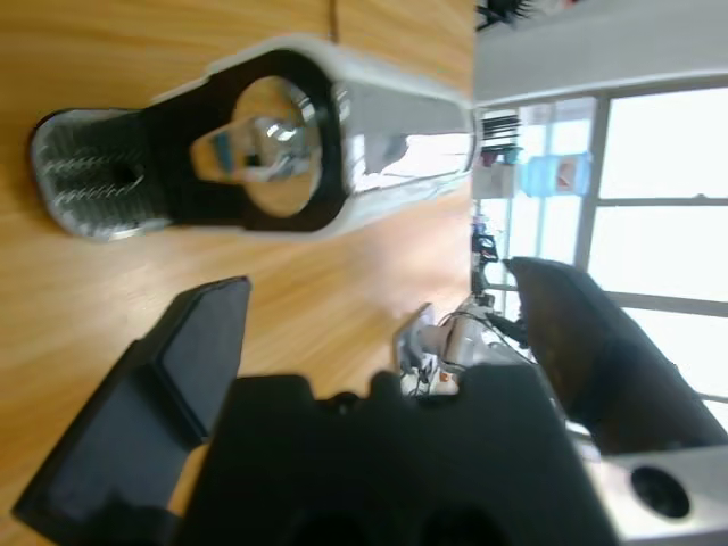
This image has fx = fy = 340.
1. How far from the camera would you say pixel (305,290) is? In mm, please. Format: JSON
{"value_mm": 457}
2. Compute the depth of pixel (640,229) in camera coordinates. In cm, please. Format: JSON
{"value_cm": 203.4}
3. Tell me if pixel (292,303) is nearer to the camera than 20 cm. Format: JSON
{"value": false}
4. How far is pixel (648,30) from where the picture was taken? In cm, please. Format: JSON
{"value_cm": 148.6}
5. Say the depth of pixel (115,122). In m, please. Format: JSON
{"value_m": 0.235}
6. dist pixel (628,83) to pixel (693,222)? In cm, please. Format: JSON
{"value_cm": 87.9}
